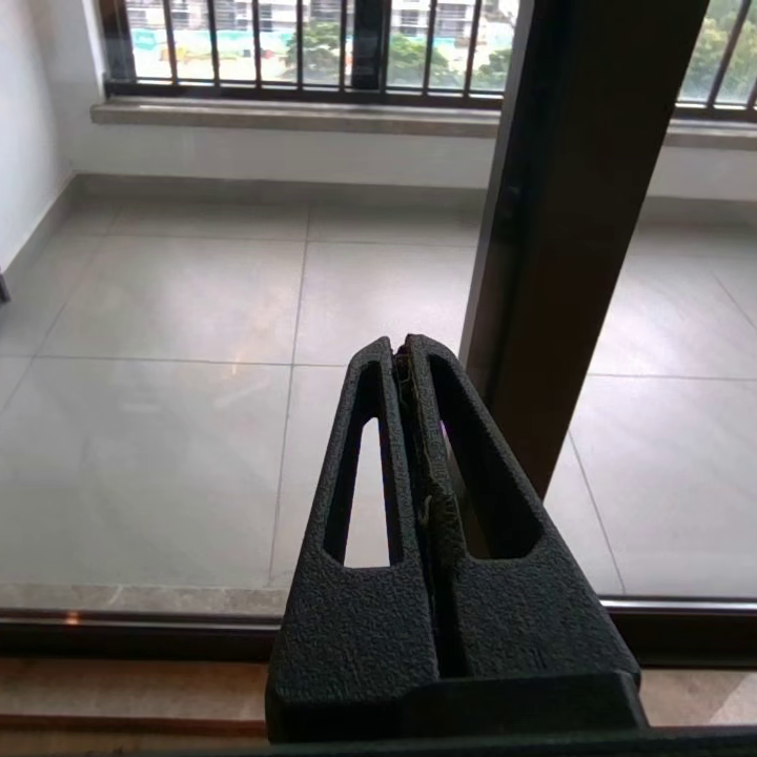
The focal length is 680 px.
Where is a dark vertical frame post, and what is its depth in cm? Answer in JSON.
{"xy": [584, 117], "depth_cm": 49.7}
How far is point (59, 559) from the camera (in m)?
1.176
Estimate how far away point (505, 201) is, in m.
0.568
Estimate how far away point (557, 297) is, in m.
0.601
